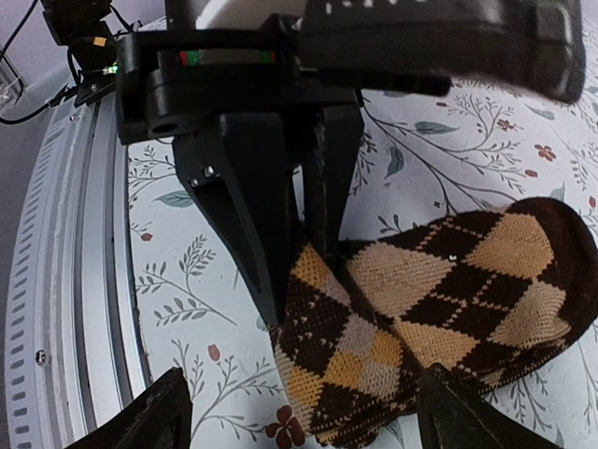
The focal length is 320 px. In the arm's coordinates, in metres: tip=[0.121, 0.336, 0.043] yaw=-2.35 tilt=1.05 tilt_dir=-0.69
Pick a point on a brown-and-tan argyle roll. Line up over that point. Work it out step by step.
Brown-and-tan argyle roll: at (482, 294)
Spot straight below the gripper: (304, 385)
Gap right in the image ≈ 0.074 m
Gap up in the image ≈ 0.031 m
Image right, in the arm's axes = (cos(yaw), sin(yaw)) = (cos(-2.35), sin(-2.35)) = (-0.703, -0.711)
Image up, in the arm's axes = (-sin(yaw), cos(yaw)) = (0.711, -0.703)
Move = gap right × image right + gap up × image up = 0.074 × (-0.703, -0.711) + 0.031 × (0.711, -0.703) = (-0.030, -0.074) m
Target = tip + move = (0.121, 0.336) + (-0.030, -0.074) = (0.091, 0.262) m
Distance to move = √((-0.030)² + (-0.074)²) = 0.080 m
Lined up to begin with (within 0.02 m)? 0.080 ≥ 0.02, so no
